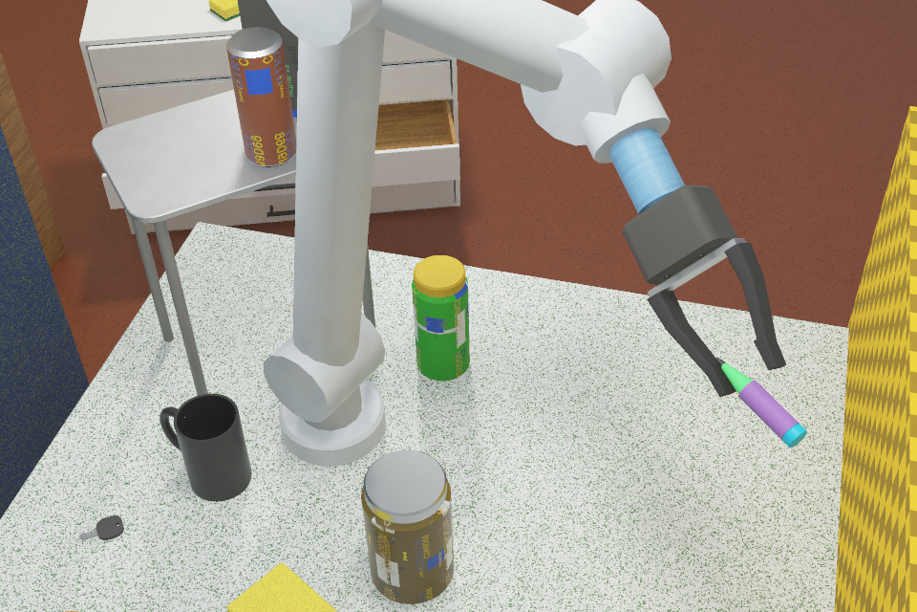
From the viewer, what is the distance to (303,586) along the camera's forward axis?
118.2cm

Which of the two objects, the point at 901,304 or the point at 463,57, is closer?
the point at 463,57

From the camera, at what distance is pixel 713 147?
10.288ft

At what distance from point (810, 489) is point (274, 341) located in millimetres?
646

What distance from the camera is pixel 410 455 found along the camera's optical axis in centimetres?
114.4

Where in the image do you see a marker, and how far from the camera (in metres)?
[765, 406], 0.917 metres

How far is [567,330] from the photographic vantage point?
147.0 cm

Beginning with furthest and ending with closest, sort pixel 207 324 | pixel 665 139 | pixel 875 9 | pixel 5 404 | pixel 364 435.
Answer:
pixel 875 9 > pixel 665 139 > pixel 5 404 > pixel 207 324 > pixel 364 435

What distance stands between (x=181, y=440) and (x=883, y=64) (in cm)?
275.2

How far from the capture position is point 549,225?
2922mm

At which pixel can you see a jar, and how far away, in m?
[441,317], 1.335 m

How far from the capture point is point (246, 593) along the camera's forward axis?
3.863ft

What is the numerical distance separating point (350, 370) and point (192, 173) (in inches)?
10.14

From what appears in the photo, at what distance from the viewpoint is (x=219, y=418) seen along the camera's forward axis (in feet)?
4.252

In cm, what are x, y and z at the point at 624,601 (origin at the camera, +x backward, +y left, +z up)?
(-119.2, -16.4, -29.3)

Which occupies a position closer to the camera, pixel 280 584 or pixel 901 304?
pixel 901 304

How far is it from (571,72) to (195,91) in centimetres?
185.4

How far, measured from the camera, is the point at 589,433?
135.0 cm

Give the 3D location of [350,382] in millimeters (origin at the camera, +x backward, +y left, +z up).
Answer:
(-1262, 114, -80)
